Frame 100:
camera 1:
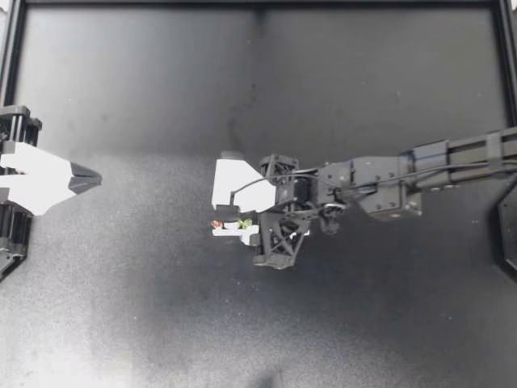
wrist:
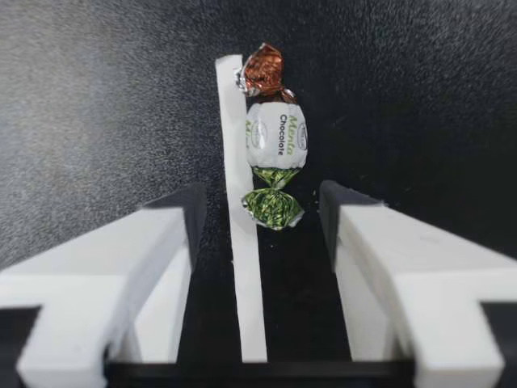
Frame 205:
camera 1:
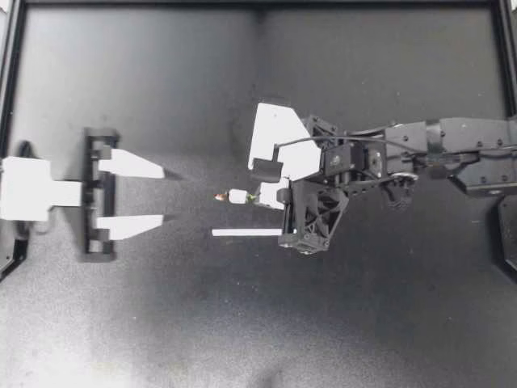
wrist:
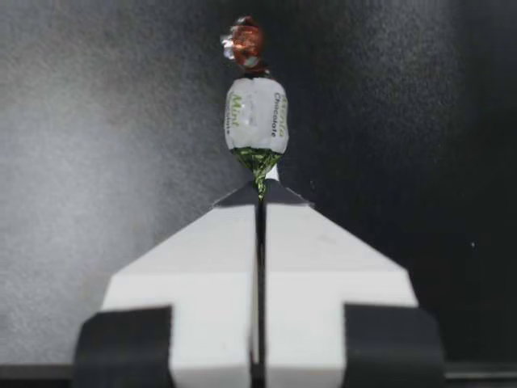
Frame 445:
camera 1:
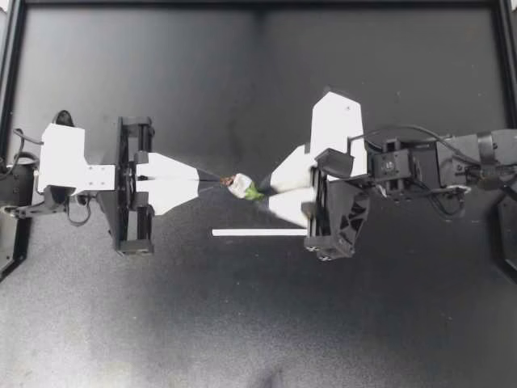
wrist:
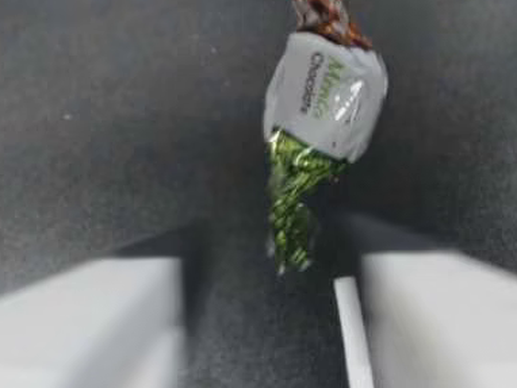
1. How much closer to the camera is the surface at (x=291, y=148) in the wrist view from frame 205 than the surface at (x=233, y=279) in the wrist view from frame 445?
5.4 cm.
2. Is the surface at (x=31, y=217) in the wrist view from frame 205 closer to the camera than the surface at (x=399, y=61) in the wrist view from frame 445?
Yes.
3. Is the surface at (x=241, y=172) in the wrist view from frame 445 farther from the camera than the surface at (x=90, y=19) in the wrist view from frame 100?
Yes.
